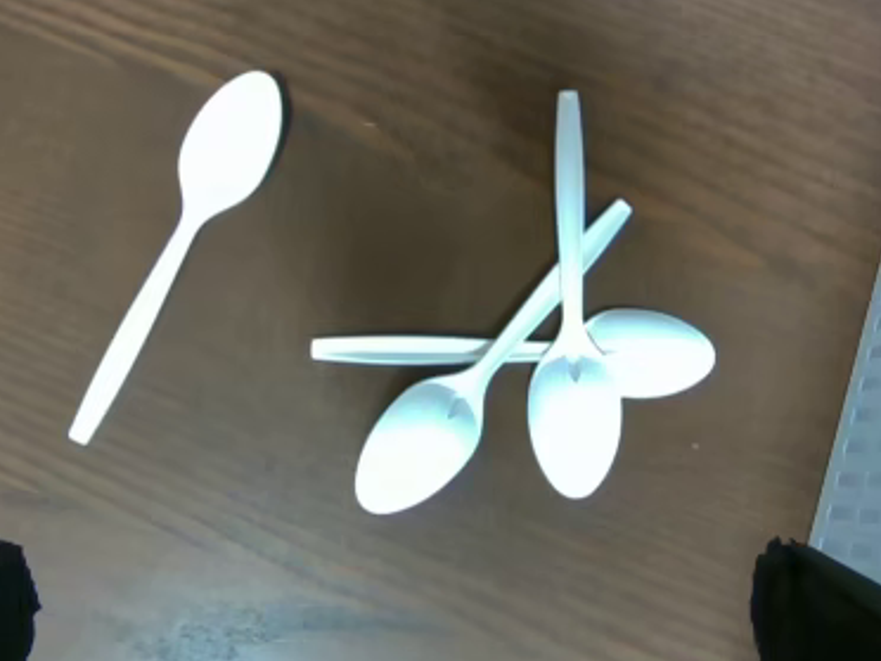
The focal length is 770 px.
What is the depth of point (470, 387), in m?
0.307
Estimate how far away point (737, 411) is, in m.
0.320
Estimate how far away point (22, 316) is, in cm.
31.8
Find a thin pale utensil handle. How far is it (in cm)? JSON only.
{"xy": [124, 349], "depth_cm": 31.6}
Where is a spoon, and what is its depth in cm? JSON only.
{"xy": [228, 148], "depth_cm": 32.3}
